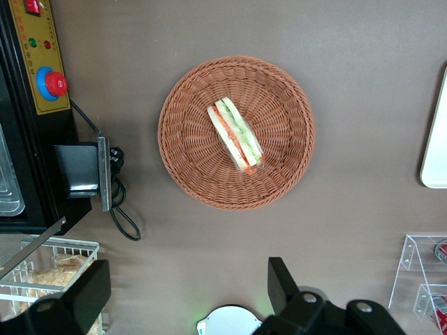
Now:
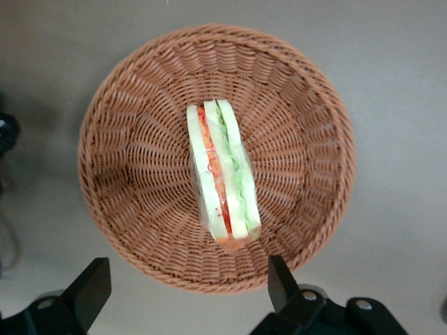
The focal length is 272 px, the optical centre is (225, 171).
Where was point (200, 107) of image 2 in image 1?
[214, 106]
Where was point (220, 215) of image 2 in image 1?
[240, 157]
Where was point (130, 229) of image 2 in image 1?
[200, 186]
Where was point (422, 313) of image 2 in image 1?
[402, 184]
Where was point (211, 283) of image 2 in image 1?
[254, 201]
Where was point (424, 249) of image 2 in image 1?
[386, 141]
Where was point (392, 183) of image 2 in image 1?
[348, 107]
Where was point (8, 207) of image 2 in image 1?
[131, 198]
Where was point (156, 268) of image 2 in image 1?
[221, 202]
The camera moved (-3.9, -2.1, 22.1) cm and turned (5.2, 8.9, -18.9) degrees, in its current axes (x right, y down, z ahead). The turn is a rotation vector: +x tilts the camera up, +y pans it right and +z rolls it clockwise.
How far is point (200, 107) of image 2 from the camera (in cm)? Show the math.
Same point in image 1: (214, 106)
Lens distortion: small
With the camera's turn undone = (214, 106) rotated by (-5.2, -8.9, 18.9) degrees = (190, 124)
Shift in y = 124 − 107 = 17 px
Pixels from centre = 124 − 171 = -47 px
Depth = (focal length × move down − pixels from centre × move ahead) / shift = (272 × (-2.1) − (-47) × 22.1) / 17 = (-571.2 − (-1038.7)) / 17 = 467.5 / 17 = 27.5 cm
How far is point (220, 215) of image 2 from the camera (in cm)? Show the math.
Same point in image 1: (240, 157)
Lens distortion: small
With the camera's turn undone = (240, 157) rotated by (-5.2, -8.9, 18.9) degrees = (198, 180)
Shift in y = 180 − 215 = -35 px
Pixels from centre = 180 − 171 = 9 px
Depth = (focal length × move down − pixels from centre × move ahead) / shift = (272 × (-2.1) − 9 × 22.1) / (-35) = (-571.2 − 198.9) / (-35) = -770.1 / (-35) = 22.0 cm
